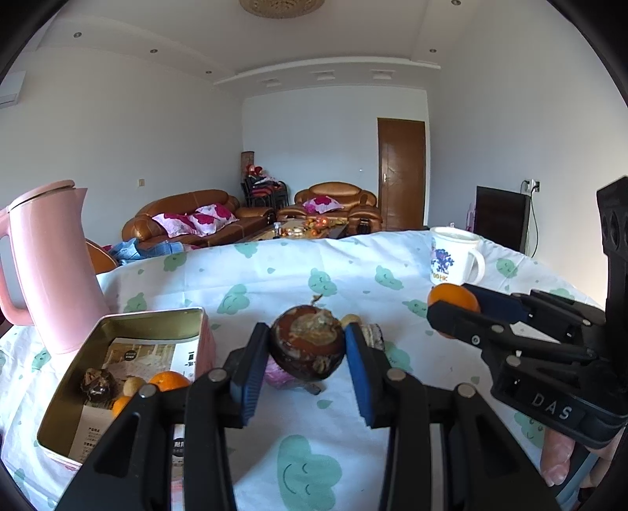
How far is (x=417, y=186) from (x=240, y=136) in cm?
348.6

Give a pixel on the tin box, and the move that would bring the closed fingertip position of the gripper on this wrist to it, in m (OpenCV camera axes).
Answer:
[130, 354], offset (-0.215, 0.068, 0.088)

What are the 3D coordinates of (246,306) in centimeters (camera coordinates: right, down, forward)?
(-8.9, 5.4, 34.0)

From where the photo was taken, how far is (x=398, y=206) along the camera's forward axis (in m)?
4.016

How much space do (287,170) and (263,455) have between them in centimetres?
453.6

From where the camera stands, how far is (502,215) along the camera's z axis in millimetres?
1285

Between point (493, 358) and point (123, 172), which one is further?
point (123, 172)

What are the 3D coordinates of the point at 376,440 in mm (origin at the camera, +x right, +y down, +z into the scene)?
(53, 131, 145)

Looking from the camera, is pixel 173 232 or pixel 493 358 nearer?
pixel 493 358

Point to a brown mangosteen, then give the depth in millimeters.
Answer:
[308,342], 105 millimeters

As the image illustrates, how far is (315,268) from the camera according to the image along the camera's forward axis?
41.6 cm

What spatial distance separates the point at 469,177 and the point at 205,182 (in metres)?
3.749

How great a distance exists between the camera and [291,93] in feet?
12.082

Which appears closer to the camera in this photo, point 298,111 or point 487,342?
point 487,342

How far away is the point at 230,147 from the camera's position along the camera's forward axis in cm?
382.5

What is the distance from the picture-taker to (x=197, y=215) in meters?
2.489

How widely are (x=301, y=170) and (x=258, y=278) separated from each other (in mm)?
4188

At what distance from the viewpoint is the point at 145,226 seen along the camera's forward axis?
2.013 m

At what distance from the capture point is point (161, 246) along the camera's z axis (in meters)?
1.371
